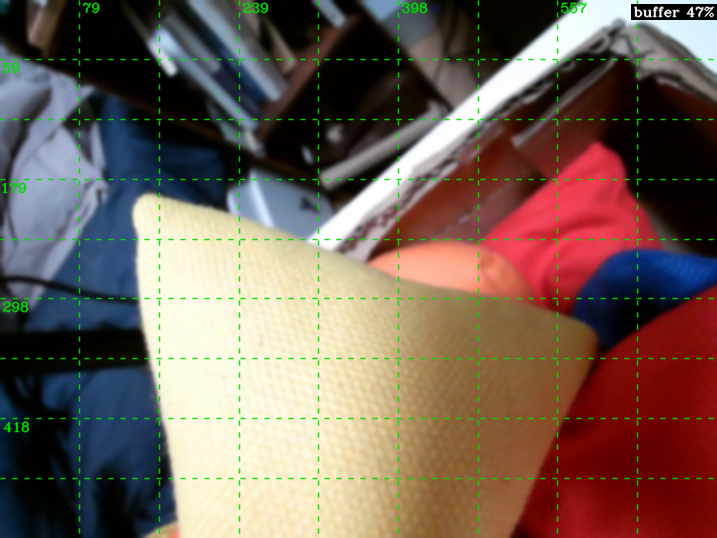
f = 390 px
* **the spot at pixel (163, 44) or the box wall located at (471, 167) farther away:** the spot at pixel (163, 44)
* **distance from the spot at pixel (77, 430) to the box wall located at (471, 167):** 557 mm
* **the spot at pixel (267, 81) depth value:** 545 mm
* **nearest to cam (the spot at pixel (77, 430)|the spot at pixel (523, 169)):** the spot at pixel (523, 169)
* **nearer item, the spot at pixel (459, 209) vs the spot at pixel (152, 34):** the spot at pixel (459, 209)
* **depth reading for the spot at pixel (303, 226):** 723 mm
